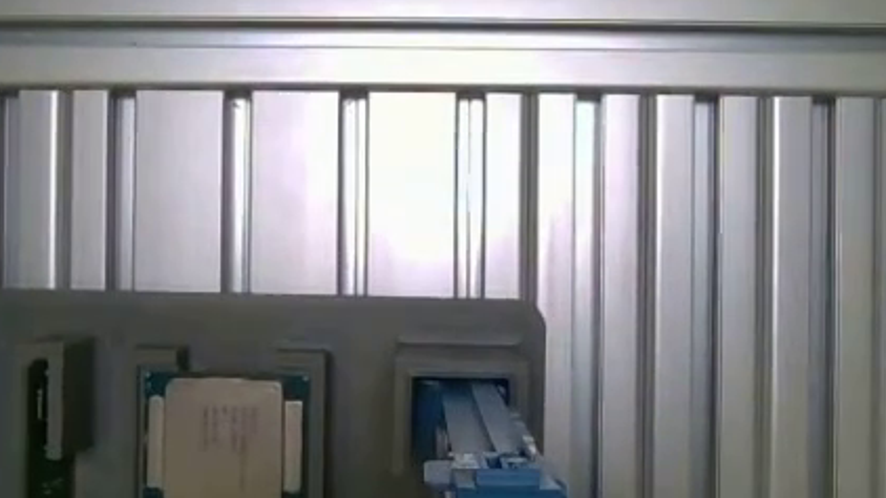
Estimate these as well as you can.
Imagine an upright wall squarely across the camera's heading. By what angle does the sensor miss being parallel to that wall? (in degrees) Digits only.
89
